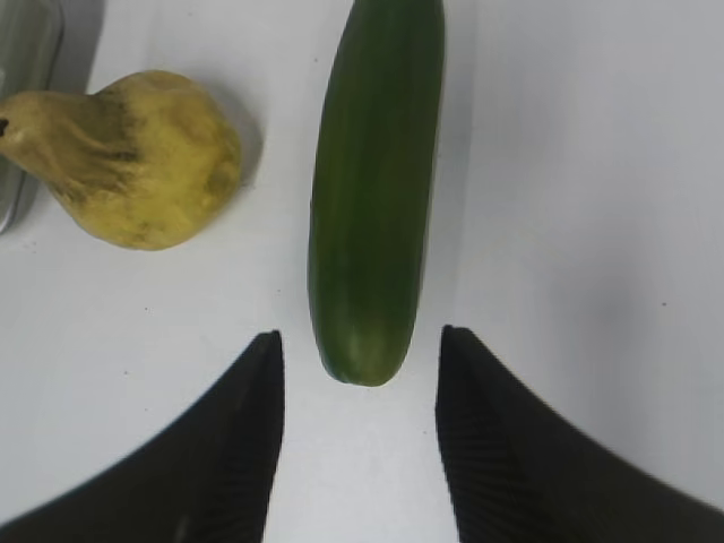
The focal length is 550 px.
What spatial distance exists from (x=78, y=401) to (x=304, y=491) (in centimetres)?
10.9

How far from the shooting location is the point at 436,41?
0.229m

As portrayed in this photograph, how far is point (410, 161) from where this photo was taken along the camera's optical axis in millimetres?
213

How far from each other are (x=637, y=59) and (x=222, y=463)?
9.64 inches

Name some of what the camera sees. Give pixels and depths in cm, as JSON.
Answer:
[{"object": "cucumber", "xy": [372, 187], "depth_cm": 20.7}]

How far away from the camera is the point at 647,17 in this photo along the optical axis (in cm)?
24.4

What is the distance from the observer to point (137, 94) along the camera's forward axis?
0.653 feet

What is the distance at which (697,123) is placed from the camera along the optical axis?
237 millimetres

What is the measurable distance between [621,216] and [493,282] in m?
0.060

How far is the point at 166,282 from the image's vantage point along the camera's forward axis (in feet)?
0.829

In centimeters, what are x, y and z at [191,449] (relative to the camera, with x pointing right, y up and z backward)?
(-2.3, -2.6, -7.4)

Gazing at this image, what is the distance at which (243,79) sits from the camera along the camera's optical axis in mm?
259

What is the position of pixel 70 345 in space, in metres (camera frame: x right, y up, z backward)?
(-0.133, -0.043, -0.254)

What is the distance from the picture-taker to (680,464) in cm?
22.4

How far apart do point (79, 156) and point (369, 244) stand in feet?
0.334
